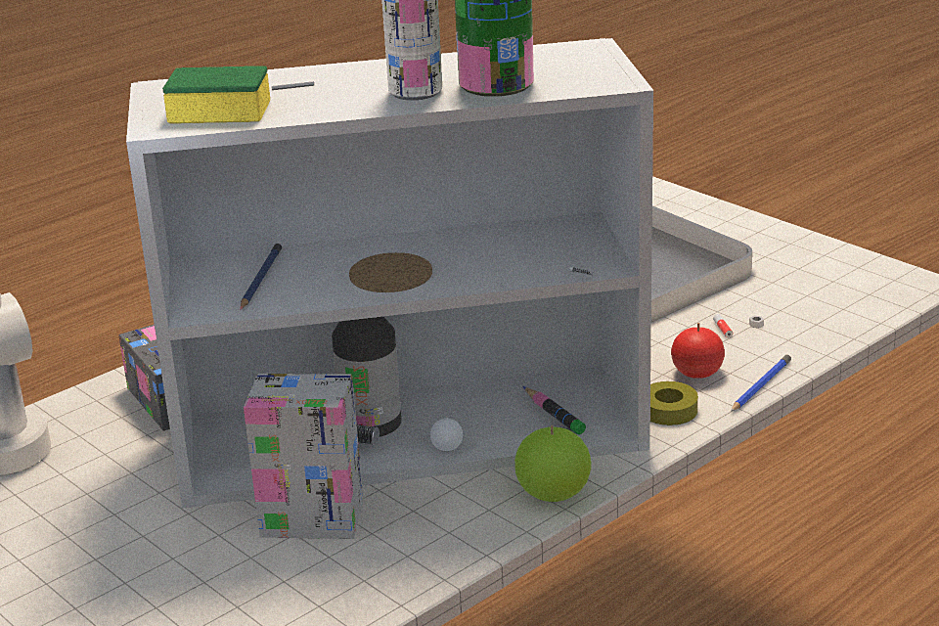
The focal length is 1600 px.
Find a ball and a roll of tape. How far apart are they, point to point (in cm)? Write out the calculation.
Ball: at (446, 434), depth ≈ 169.5 cm
Roll of tape: at (673, 403), depth ≈ 177.2 cm
Difference in the image plane ≈ 25.2 cm
Depth difference = 177.2 - 169.5 = 7.7 cm
Straight-line distance = sqrt(difference in the image plane^2 + depth difference^2) = sqrt(25.2^2 + 7.7^2) = 26.4 cm
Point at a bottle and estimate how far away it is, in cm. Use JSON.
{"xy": [370, 370], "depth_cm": 170.8}
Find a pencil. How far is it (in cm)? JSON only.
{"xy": [260, 275], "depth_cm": 164.9}
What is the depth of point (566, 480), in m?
1.608
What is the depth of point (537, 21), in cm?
538.4
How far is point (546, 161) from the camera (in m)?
1.736
